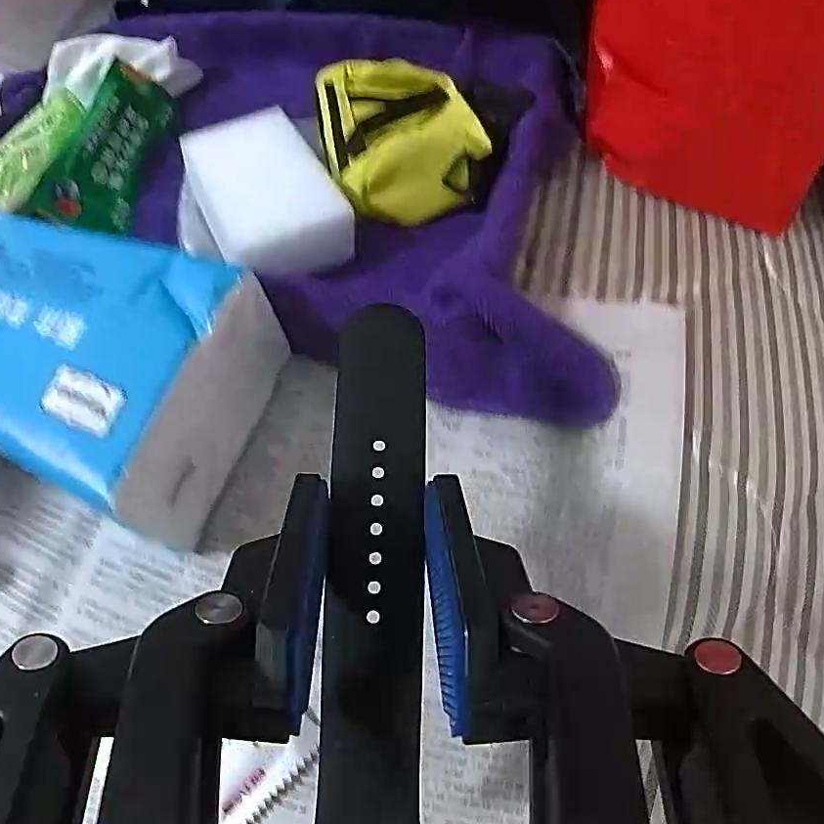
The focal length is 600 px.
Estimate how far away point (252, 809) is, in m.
0.134
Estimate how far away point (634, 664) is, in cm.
6.8
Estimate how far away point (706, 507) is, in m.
0.179
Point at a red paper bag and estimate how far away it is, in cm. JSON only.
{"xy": [692, 105], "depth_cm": 21.5}
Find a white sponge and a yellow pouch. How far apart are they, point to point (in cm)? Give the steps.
White sponge: at (274, 210), depth ≈ 22.6 cm
Yellow pouch: at (404, 144), depth ≈ 24.2 cm
Offset in the image plane ≈ 6.0 cm
Depth offset = 24.2 - 22.6 = 1.6 cm
Total distance = sqrt(offset in the image plane^2 + depth offset^2) = sqrt(6.0^2 + 1.6^2) = 6.2 cm
